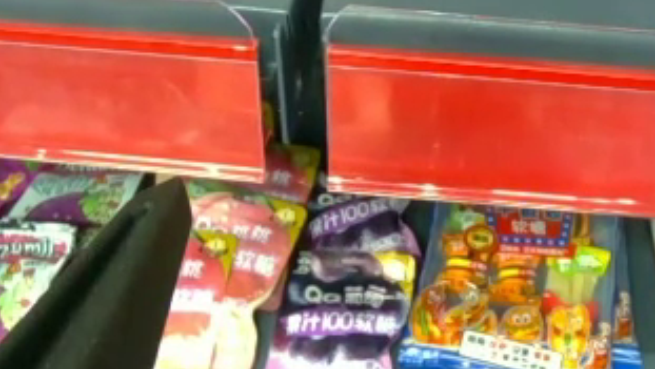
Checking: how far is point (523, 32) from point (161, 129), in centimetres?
Estimated: 10.8 cm.
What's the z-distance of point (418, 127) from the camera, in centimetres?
Approximately 19.3 cm.
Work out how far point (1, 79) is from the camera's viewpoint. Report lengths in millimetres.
Looks like 210 mm.
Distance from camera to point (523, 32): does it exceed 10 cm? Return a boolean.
true
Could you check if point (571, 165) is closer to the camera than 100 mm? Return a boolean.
false
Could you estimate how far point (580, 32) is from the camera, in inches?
I'd say 7.1 in.
